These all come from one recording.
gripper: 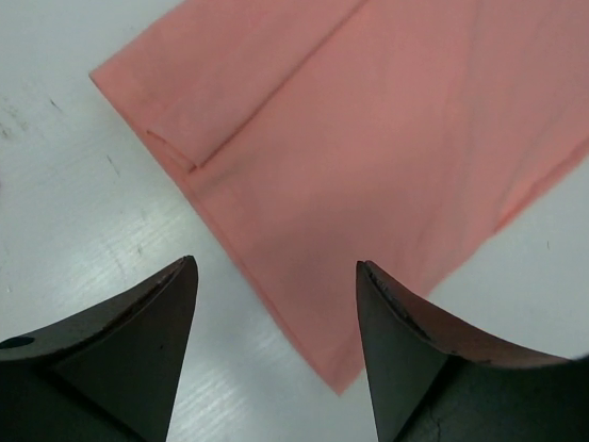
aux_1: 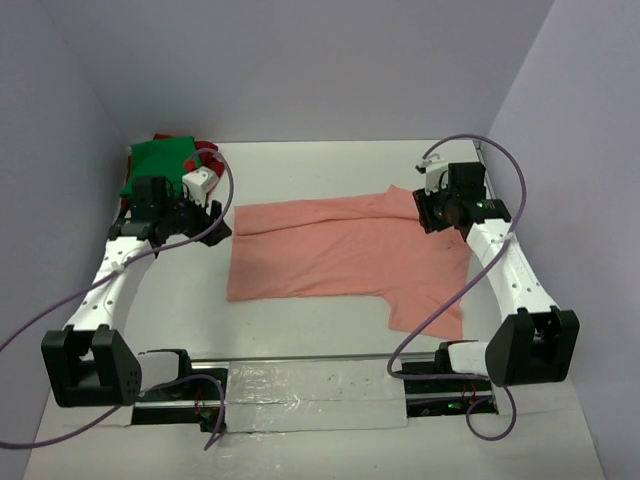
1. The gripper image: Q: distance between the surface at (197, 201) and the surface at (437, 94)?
Approximately 21.3 centimeters
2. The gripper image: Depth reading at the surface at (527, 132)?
Approximately 35.8 centimeters
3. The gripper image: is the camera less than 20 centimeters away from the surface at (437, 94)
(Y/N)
N
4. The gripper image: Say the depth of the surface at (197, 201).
Approximately 30.8 centimeters
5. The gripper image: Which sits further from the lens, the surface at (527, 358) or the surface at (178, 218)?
The surface at (178, 218)
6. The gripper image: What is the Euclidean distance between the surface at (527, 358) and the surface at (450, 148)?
Approximately 30.3 centimeters
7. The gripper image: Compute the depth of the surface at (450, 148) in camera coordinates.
Approximately 34.4 centimeters
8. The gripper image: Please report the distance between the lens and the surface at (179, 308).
Approximately 12.8 centimeters
